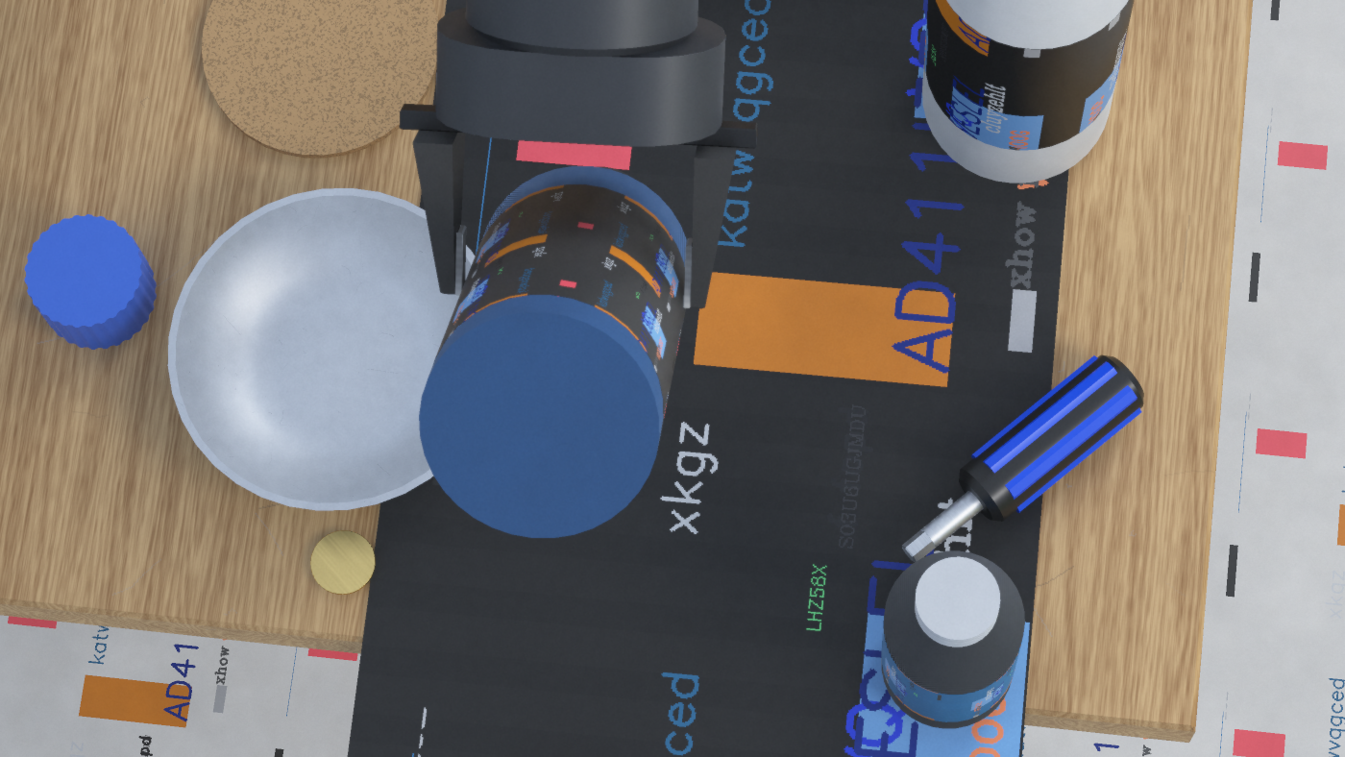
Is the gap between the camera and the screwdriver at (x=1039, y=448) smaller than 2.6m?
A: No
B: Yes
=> B
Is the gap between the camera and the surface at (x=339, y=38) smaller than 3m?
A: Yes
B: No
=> A
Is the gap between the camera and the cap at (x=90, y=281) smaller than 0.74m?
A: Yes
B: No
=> B
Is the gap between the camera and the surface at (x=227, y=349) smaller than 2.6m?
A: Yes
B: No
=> A
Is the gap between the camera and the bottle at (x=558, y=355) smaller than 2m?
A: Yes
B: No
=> A
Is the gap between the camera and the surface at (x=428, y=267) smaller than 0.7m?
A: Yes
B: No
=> B
